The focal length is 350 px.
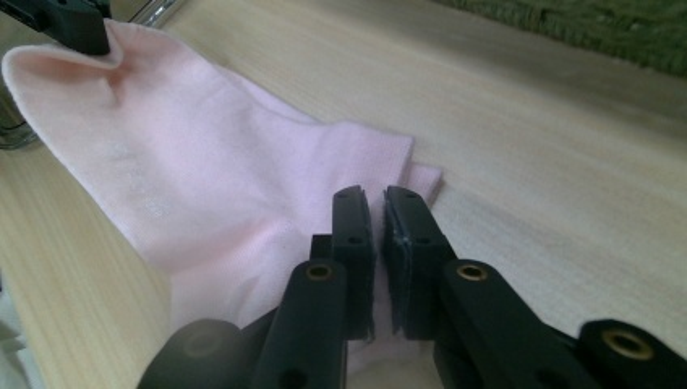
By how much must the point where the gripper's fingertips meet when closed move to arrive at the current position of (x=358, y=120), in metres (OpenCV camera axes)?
(-0.002, -0.036, 0.032)

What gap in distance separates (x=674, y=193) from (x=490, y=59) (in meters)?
0.074

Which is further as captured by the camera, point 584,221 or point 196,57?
point 196,57

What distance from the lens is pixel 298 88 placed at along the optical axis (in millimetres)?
162

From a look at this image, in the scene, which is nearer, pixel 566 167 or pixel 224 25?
pixel 566 167

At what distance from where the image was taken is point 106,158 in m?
0.150

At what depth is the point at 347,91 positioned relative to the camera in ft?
0.499

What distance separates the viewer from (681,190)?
100 millimetres

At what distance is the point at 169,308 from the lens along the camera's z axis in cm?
13.2

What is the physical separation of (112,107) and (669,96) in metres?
0.222

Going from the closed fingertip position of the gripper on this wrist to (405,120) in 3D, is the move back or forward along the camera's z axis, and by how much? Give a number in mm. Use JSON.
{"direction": "forward", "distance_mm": 25}

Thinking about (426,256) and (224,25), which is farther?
(224,25)

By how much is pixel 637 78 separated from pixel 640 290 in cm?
7.0

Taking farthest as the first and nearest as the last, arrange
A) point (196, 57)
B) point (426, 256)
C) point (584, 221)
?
point (196, 57) > point (584, 221) > point (426, 256)

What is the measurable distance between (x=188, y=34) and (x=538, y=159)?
19.7 centimetres

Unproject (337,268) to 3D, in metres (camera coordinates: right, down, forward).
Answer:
(-0.001, 0.015, 0.068)

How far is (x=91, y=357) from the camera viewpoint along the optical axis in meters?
0.139

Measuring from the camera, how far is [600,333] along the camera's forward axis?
5.5 centimetres

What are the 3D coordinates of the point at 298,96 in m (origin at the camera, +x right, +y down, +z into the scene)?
(-0.020, -0.044, 0.159)

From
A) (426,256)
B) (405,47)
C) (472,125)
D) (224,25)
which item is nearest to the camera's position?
(426,256)

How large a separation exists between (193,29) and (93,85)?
0.221ft

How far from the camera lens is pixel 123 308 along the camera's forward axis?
14.3cm

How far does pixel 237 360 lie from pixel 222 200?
0.082 m

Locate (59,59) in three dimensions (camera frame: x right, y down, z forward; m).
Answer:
(-0.121, -0.057, 0.148)

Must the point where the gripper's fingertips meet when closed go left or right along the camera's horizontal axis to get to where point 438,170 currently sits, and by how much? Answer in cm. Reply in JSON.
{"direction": "right", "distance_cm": 2.5}

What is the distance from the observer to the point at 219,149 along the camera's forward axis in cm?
14.4

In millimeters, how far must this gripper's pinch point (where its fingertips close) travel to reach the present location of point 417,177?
19
